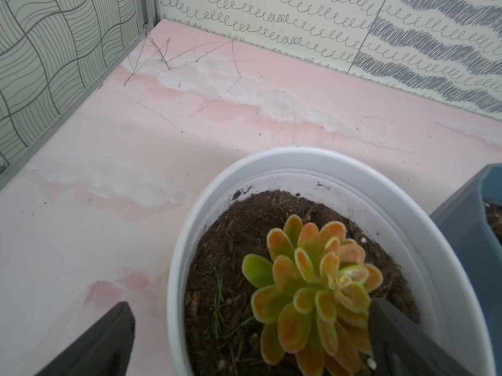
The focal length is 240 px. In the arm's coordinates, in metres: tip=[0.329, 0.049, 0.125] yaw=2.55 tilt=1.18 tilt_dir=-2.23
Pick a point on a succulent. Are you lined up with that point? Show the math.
Succulent: at (317, 282)
Spot straight below the gripper: (245, 322)
Error right in the image: about 0.026 m
Error up in the image: about 0.010 m
Image right, in the arm's axes = (cos(yaw), sin(yaw)) = (cos(2.55), sin(2.55)) = (-0.830, 0.558)
Image up, in the arm's axes = (-sin(yaw), cos(yaw)) = (-0.558, -0.830)
Move = error right * image right + error up * image up = 0.026 * (-0.830, 0.558) + 0.010 * (-0.558, -0.830) = (-0.027, 0.006) m
New position = tip + move = (0.329, 0.049) + (-0.027, 0.006) = (0.302, 0.055) m
Length of the move = sqrt((-0.027)^2 + 0.006^2) = 0.028 m
Lined up (within 0.02 m)? 0.028 >= 0.02, so no
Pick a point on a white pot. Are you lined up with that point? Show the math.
White pot: at (331, 179)
Spot straight below the gripper: (245, 322)
Error right in the image: about 0.051 m
Error up in the image: about 0.073 m
Image right, in the arm's axes = (cos(yaw), sin(yaw)) = (cos(2.55), sin(2.55)) = (-0.830, 0.558)
Image up, in the arm's axes = (-sin(yaw), cos(yaw)) = (-0.558, -0.830)
Move = error right * image right + error up * image up = 0.051 * (-0.830, 0.558) + 0.073 * (-0.558, -0.830) = (-0.083, -0.032) m
New position = tip + move = (0.329, 0.049) + (-0.083, -0.032) = (0.246, 0.017) m
Length of the move = sqrt((-0.083)^2 + (-0.032)^2) = 0.089 m
Lined up (within 0.02 m)? 0.089 >= 0.02, so no
